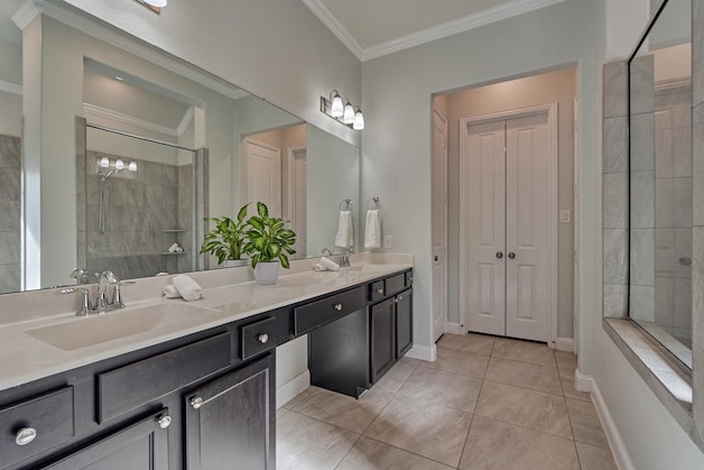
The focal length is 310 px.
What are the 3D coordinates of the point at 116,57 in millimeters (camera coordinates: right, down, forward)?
(-956, -718, 1278)

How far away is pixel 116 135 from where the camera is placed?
1287 mm

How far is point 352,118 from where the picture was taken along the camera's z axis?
2723mm

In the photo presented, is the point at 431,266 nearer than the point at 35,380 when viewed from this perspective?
No

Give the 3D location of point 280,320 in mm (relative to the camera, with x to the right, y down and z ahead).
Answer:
(-290, 347, 1284)

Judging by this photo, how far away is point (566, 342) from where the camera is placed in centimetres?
285

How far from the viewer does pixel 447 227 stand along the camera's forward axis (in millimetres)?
3404

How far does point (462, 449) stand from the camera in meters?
1.58

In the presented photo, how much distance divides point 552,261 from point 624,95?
159 centimetres

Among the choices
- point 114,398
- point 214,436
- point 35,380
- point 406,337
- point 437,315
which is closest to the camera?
point 35,380

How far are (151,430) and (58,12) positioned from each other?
1.42 m

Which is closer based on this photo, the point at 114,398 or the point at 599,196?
the point at 114,398

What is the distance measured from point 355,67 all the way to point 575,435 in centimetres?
313

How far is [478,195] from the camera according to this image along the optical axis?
3.30 m

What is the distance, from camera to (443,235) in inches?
128

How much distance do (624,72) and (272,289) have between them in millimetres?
2294

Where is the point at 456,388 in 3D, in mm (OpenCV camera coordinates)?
(734, 1073, 2194)

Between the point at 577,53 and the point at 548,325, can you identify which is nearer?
the point at 577,53

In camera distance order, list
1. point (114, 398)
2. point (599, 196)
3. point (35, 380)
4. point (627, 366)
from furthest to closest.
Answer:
point (599, 196), point (627, 366), point (114, 398), point (35, 380)

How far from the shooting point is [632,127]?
1.76 metres

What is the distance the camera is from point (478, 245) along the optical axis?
3.32 metres

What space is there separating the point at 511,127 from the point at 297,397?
3.10 metres

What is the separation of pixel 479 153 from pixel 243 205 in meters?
2.55
